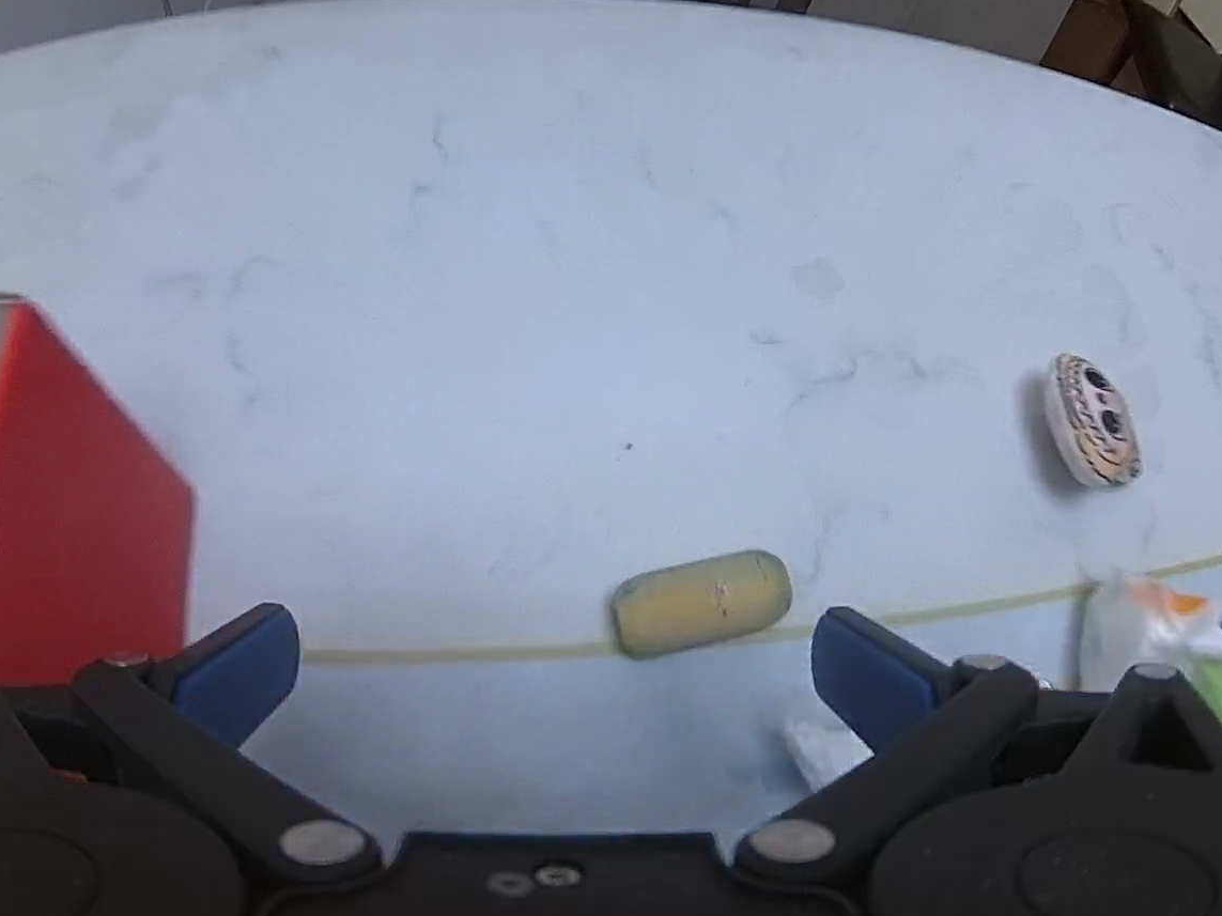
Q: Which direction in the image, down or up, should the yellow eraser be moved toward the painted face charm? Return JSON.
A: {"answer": "up"}
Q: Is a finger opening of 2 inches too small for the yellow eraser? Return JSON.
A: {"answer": false}
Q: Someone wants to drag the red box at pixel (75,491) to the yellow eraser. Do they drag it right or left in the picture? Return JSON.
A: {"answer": "right"}
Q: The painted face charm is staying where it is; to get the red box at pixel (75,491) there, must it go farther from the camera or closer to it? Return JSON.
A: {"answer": "farther"}
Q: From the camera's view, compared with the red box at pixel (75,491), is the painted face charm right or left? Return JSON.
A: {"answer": "right"}
